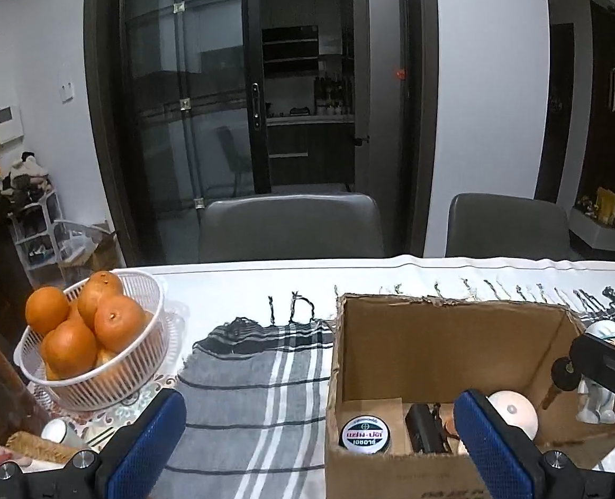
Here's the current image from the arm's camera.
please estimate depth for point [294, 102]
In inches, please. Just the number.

129.6

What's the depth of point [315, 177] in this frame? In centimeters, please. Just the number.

330.1

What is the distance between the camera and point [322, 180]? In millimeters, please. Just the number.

3317

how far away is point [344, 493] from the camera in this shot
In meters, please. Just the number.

0.174

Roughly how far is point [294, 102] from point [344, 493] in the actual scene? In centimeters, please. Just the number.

359.2

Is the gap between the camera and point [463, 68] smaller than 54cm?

no

